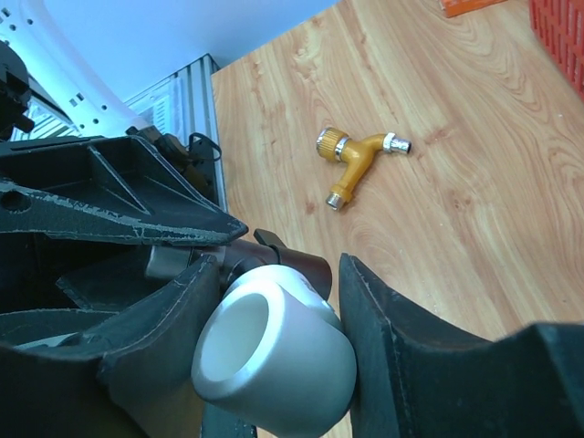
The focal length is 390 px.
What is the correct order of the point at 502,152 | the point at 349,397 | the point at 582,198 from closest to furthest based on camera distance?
1. the point at 349,397
2. the point at 582,198
3. the point at 502,152

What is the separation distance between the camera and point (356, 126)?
51.0 cm

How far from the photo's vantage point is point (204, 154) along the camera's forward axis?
59.9 centimetres

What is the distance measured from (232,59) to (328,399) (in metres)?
0.747

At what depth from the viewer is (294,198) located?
19.82 inches

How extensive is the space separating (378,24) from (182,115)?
34.8cm

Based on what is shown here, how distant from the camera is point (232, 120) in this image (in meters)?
0.620

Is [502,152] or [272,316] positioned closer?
[272,316]

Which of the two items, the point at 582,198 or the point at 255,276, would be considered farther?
the point at 582,198

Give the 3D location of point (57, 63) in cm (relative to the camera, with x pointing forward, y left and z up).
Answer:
(40.6, 25.2, 16.6)

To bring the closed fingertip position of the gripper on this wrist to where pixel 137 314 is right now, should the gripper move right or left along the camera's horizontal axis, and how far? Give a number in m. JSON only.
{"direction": "left", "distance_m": 0.024}

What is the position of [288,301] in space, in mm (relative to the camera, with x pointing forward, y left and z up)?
(100, 1, -21)

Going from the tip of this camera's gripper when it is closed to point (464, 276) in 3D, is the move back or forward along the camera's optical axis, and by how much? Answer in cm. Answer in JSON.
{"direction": "forward", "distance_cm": 23.0}

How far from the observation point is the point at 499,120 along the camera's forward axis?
42.9 centimetres

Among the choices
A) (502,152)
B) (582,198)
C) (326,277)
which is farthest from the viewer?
(502,152)

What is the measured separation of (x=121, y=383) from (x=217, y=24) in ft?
2.396

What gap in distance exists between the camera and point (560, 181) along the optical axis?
1.242ft

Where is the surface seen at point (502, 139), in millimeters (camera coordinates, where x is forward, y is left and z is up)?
(420, -222, 85)

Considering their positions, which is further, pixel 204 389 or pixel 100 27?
pixel 100 27

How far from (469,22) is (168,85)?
51.7 cm

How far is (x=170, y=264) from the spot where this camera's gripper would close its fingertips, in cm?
3.8

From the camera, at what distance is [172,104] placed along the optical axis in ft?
2.301

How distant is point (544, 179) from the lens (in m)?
0.385

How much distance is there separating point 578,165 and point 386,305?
15.10 inches

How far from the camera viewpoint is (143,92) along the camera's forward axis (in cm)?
75.9

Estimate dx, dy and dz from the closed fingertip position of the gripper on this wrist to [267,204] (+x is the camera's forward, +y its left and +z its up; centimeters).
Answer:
(36.9, 2.1, 3.6)

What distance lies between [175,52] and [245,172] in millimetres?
318
